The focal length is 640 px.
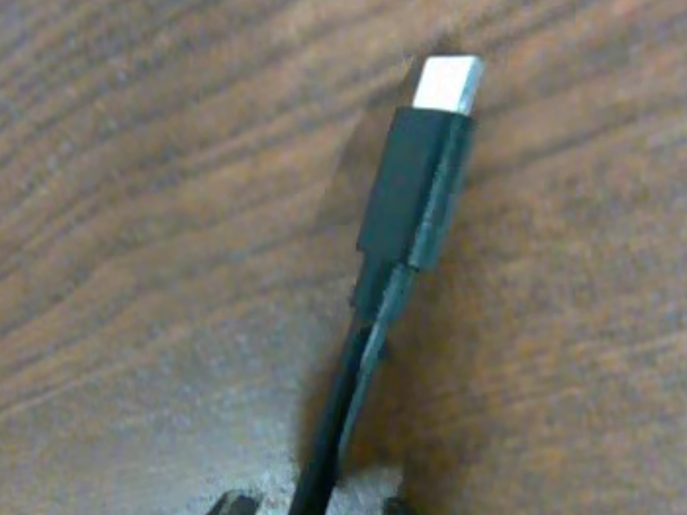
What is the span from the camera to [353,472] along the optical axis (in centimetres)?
9.9

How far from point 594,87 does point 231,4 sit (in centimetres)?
5.0

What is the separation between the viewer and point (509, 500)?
0.090m

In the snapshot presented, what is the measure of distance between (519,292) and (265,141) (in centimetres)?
4.2

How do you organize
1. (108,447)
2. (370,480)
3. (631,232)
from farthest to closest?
(108,447), (370,480), (631,232)

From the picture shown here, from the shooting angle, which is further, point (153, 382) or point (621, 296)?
point (153, 382)

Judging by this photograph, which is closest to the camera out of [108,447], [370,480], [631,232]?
[631,232]

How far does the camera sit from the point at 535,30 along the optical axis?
0.254 feet

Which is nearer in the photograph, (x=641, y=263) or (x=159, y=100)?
(x=641, y=263)

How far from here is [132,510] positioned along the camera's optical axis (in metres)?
0.120

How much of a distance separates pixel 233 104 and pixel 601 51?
0.049m

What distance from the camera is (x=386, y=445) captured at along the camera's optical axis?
96 millimetres

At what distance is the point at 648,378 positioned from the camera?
0.080 meters

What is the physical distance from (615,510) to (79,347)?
0.305ft

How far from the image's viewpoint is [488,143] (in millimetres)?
82

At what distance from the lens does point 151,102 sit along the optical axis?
0.325 feet

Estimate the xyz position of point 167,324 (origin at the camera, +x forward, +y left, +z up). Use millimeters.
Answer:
(107, 30, -11)

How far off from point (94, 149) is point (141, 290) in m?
0.025

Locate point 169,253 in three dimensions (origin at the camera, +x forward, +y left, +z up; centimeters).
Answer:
(10.4, 2.9, 0.1)

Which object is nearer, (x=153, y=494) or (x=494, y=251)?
(x=494, y=251)

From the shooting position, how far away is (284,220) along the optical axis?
0.095m

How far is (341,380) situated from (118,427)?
5.2 centimetres

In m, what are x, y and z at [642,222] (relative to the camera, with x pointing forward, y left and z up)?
(0.077, -0.035, 0.004)
